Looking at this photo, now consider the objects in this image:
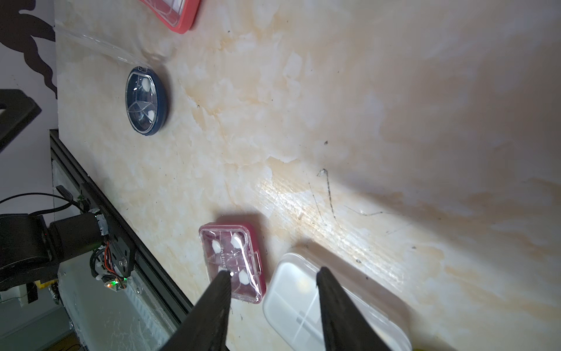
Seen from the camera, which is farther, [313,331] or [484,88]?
[313,331]

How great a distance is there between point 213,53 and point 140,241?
291 mm

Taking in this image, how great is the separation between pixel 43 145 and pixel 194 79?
0.553 metres

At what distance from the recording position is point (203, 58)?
19.5 cm

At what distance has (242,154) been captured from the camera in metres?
0.187

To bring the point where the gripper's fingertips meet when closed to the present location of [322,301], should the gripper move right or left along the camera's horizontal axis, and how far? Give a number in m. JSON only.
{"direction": "right", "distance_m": 0.021}

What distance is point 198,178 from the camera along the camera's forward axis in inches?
8.75

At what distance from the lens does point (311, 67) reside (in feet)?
0.474

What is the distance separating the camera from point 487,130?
0.338 ft

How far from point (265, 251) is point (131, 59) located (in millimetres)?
286

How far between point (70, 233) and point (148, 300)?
15.5cm

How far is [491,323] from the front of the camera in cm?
11.1

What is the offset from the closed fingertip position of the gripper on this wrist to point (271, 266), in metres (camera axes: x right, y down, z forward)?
(-0.004, 0.034, 0.091)

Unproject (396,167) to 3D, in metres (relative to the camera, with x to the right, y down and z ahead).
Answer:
(0.078, -0.002, 0.125)

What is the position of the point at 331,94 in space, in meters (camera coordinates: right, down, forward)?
(0.040, -0.051, 0.140)

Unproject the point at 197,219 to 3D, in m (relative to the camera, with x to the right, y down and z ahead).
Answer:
(-0.091, 0.053, 0.232)

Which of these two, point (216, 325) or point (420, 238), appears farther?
point (420, 238)

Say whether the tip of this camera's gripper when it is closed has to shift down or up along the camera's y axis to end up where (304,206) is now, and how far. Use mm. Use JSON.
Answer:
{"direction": "up", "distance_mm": 23}

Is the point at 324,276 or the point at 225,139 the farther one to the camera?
the point at 225,139

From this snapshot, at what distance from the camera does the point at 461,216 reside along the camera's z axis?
112 millimetres

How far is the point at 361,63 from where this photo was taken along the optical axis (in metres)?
0.128

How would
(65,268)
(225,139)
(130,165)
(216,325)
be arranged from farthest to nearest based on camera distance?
1. (65,268)
2. (130,165)
3. (225,139)
4. (216,325)

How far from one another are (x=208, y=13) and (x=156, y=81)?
87 mm

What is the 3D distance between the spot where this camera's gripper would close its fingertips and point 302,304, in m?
0.072

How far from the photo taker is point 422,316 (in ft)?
0.420

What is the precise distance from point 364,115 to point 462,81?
5.0cm

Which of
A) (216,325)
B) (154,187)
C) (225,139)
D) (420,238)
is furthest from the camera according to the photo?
(154,187)
